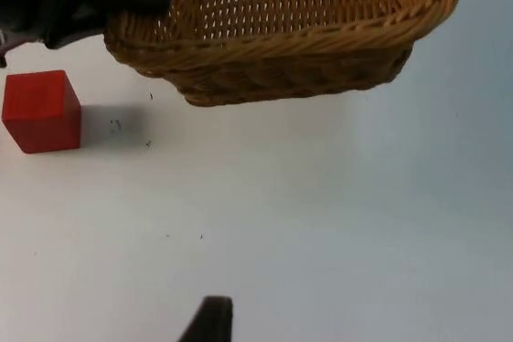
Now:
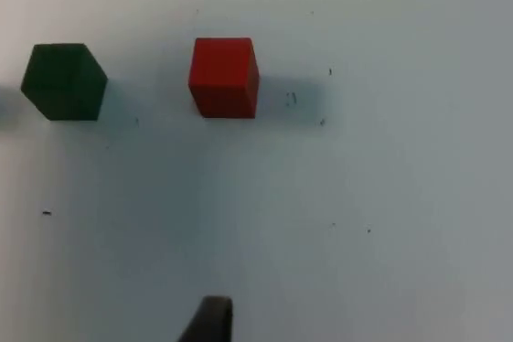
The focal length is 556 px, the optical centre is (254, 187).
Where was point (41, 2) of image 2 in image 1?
out of view
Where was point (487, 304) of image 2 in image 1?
[314, 284]
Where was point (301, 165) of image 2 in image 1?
[132, 187]
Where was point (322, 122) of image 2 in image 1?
[148, 144]
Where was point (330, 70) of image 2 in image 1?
[151, 95]
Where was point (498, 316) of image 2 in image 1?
[325, 294]
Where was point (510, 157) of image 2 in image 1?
[318, 154]
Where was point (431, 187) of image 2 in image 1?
[254, 189]
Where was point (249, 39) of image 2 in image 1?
[62, 71]
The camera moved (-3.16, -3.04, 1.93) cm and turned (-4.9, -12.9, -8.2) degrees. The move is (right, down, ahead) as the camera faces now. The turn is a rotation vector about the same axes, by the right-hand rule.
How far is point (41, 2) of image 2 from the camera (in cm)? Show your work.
Match in image 1: out of view, so can't triangulate
Depth by eye: about 60.2 cm
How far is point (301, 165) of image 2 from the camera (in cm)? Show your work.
Match in image 1: (132, 187)
Lens distortion: small
Without the rotation = (132, 187) rotated by (4.9, 12.9, 8.2) degrees = (263, 132)
Disparity in x = 263 - 301 = -38 px
Pixels from centre = 263 - 254 = 9 px
Depth = (focal length * move right - pixels from centre * move ahead) / disparity = (556 * (-3.16) - 9 * 1.93) / (-38) = (-1756.96 - 17.37) / (-38) = -1774.33 / (-38) = 46.7 cm
